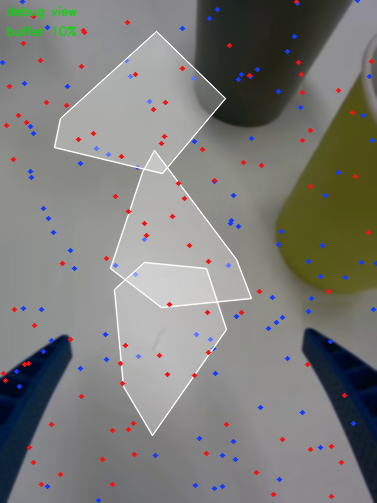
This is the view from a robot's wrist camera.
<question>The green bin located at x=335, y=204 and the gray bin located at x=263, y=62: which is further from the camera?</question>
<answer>The gray bin</answer>
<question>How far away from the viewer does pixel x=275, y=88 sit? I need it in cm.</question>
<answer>About 40.8 cm</answer>
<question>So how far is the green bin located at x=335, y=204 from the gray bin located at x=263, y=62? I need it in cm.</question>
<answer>About 21.6 cm</answer>
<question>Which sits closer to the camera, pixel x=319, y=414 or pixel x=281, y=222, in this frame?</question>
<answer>Pixel x=319, y=414</answer>
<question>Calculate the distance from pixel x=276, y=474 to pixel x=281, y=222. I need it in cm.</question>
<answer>About 28.0 cm</answer>
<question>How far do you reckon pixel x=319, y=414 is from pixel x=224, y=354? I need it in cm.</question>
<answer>About 12.5 cm</answer>
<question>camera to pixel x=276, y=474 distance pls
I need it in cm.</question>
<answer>About 31.1 cm</answer>
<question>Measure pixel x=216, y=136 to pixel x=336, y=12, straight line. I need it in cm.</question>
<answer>About 19.5 cm</answer>
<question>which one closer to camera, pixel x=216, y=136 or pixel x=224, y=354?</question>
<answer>Pixel x=224, y=354</answer>
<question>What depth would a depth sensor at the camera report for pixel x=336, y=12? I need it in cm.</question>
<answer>About 32.3 cm</answer>
